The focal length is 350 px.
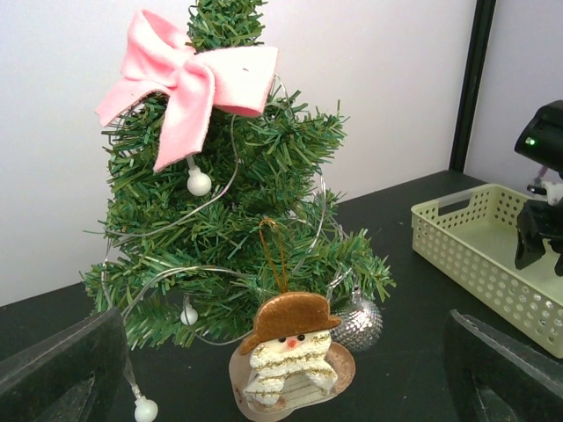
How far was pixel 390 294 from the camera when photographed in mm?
542

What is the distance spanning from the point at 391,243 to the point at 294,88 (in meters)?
0.357

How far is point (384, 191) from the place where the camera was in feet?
2.812

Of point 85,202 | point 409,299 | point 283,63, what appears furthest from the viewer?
point 283,63

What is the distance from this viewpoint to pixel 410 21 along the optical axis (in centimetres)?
72.8

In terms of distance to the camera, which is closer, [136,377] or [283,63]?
[136,377]

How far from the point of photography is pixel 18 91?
19.55 inches

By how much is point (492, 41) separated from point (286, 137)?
853 millimetres

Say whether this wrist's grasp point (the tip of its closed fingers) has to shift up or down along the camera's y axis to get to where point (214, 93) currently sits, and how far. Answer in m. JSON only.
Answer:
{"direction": "up", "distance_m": 0.097}

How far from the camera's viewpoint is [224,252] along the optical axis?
0.793 ft

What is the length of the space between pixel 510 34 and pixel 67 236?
1.014m

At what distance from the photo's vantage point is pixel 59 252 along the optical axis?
61.5 cm

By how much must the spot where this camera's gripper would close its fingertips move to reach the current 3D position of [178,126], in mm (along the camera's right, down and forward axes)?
(-56, -79, 86)

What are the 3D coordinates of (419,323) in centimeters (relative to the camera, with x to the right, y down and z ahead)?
(19.3, 15.6, 48.3)

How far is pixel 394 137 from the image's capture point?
0.844 meters

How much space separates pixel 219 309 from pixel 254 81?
7.20 inches

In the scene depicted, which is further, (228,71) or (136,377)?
(136,377)

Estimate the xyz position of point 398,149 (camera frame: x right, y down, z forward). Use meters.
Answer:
(0.291, -0.163, 0.866)

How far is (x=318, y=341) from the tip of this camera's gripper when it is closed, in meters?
0.132

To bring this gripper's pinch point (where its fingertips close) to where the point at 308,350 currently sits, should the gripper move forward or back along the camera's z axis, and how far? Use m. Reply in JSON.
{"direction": "forward", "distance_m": 0.120}

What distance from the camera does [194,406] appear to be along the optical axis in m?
0.401

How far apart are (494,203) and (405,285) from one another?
0.272 meters

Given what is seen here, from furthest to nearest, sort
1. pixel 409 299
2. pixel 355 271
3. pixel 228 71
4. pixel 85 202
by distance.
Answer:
pixel 85 202, pixel 409 299, pixel 355 271, pixel 228 71

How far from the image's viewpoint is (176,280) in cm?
22.3

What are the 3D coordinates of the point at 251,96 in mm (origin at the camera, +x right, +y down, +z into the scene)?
(-17, -62, 180)

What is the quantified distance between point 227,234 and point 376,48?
0.649 meters

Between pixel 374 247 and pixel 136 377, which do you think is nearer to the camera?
pixel 136 377
